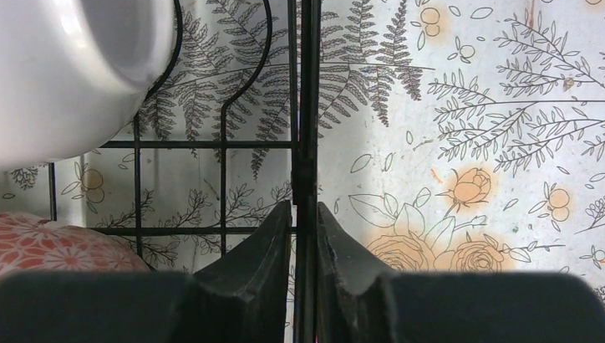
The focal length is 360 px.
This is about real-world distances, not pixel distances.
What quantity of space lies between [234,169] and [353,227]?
6.4cm

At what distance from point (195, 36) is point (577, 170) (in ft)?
0.64

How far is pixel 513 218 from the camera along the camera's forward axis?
17.8 cm

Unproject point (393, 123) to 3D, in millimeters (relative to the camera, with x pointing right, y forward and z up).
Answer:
(43, 172, 23)

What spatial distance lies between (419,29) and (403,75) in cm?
2.3

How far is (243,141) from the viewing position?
0.563ft

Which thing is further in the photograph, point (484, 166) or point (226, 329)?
point (484, 166)

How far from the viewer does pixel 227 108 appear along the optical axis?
170mm

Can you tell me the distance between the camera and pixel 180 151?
0.563 feet

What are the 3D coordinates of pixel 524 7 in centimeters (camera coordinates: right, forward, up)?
(10.5, 16.8, 7.7)

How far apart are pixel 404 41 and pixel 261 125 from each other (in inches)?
3.08

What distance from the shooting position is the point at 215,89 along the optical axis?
16.9 cm

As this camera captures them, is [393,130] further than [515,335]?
Yes

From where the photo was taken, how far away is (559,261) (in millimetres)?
181

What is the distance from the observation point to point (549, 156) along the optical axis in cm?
17.5

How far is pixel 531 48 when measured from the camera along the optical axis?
170 mm

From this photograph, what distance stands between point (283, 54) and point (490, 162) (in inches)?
4.42

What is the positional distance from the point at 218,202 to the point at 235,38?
78mm

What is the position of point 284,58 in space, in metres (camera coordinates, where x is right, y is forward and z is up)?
(-0.008, 0.169, 0.053)

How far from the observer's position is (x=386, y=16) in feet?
0.55

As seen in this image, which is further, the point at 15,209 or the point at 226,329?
the point at 15,209
